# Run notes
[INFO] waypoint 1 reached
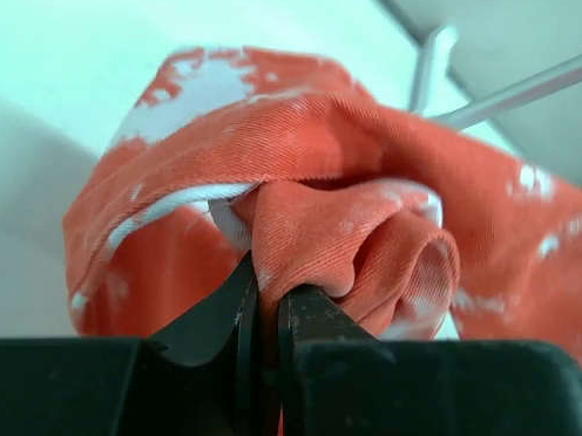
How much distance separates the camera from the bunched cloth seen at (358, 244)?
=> 4.8 in
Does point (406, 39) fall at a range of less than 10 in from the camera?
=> no
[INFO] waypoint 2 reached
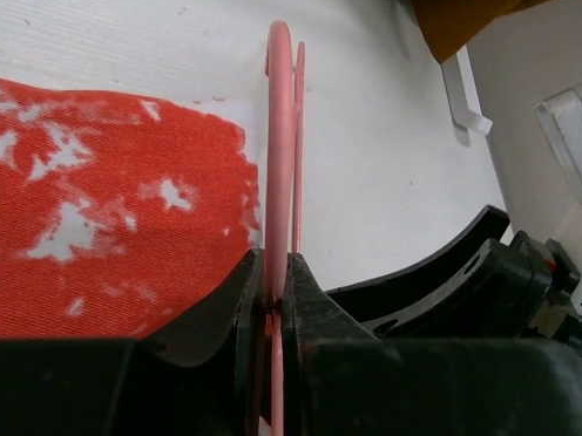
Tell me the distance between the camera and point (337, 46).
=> 14.7 in
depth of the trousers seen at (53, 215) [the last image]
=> 5.8 in
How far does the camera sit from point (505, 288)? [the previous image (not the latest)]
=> 7.9 in
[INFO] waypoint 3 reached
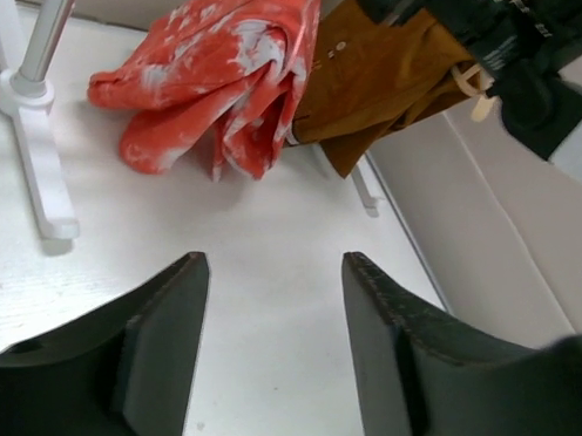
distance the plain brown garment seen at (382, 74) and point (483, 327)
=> 18.2 in
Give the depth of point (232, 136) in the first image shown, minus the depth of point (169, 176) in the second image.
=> -1.3 in
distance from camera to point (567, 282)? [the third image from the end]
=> 8.4 in
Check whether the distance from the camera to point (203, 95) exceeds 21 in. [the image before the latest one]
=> no
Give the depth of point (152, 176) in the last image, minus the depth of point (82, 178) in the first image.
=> 10.7 in
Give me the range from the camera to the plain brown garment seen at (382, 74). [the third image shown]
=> 24.4 in
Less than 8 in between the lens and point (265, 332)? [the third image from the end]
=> yes
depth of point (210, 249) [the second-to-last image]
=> 6.7 in
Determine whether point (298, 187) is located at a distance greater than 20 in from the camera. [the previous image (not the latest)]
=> no
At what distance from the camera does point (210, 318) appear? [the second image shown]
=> 3.5 in
